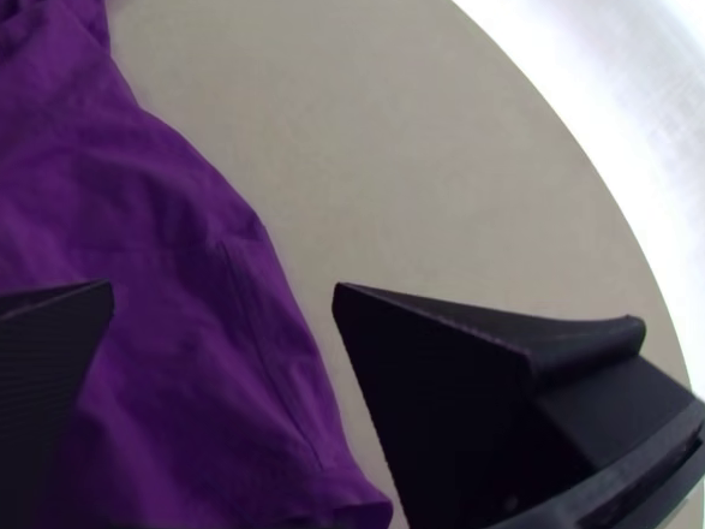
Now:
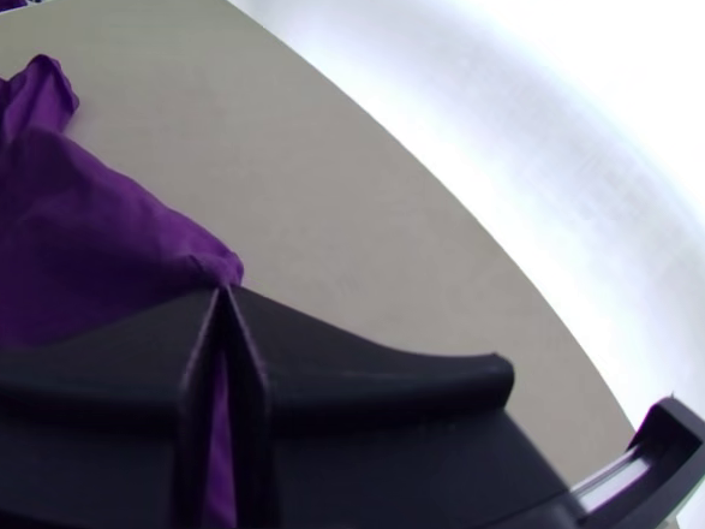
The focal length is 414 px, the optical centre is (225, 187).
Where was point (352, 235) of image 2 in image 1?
[449, 118]
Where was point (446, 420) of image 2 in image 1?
on the gripper
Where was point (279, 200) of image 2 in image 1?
[369, 72]
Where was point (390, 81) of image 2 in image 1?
out of view
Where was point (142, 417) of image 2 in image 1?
on the gripper
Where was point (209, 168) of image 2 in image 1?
[290, 33]
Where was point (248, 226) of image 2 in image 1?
[337, 95]
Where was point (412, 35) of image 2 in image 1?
out of view
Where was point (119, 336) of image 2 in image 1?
on the gripper
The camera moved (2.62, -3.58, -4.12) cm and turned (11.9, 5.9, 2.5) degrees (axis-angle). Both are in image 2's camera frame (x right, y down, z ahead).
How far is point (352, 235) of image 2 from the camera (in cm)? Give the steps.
In image 1: (449, 118)
Lens distortion: too large to triangulate
Depth ~ 31.2 cm
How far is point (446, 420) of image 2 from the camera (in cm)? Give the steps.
In image 1: it moves with the camera, so can't triangulate
Depth ~ 3.7 cm
